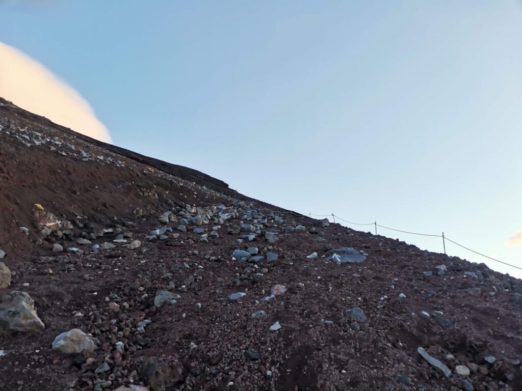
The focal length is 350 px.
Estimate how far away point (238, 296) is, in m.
5.730
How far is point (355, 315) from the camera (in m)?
5.113
